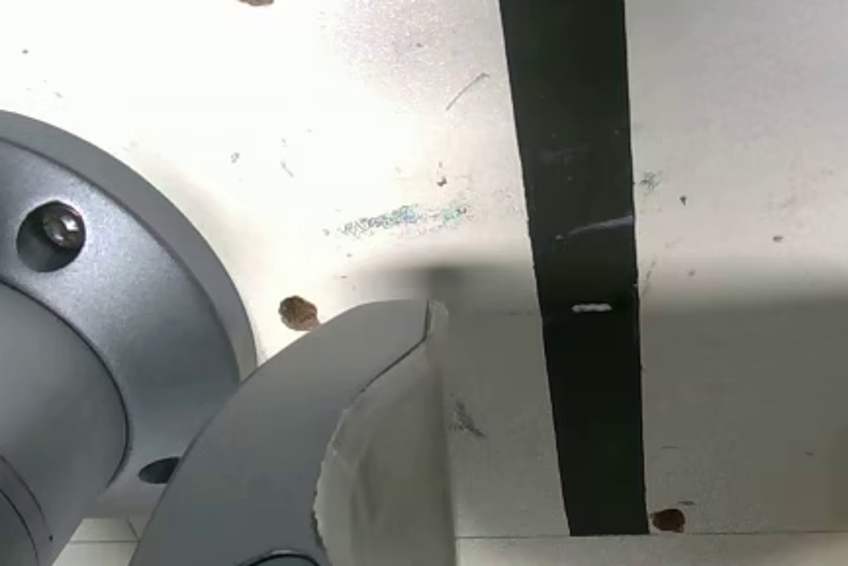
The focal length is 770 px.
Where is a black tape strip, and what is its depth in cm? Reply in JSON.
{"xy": [578, 200], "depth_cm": 14.4}
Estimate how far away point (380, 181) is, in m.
0.15
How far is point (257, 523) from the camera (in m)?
0.08
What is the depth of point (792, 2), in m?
0.12
